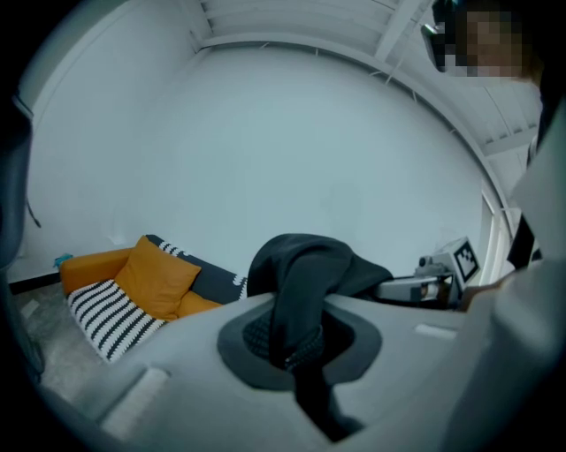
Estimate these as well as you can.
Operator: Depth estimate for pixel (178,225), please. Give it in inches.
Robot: 30.0 inches
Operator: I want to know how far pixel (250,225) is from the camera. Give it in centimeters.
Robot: 77.9 centimeters
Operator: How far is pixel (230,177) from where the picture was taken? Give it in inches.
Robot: 30.4 inches
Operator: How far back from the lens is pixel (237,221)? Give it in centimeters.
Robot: 77.7 centimeters
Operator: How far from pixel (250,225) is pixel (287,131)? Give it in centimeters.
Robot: 66.5 centimeters
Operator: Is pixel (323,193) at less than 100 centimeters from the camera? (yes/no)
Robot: yes
